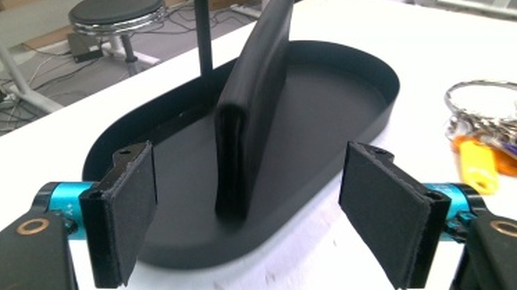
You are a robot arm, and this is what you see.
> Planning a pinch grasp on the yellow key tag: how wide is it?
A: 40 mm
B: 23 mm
B
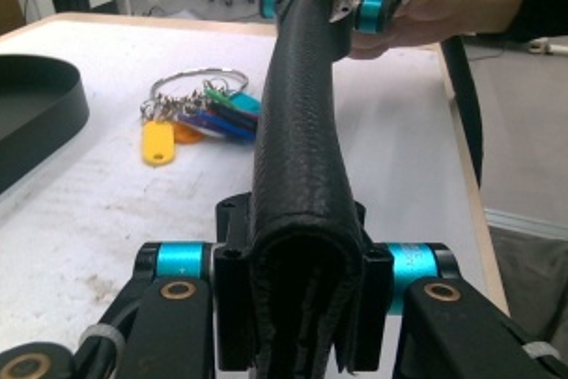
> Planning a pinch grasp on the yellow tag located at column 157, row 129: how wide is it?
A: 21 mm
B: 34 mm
A
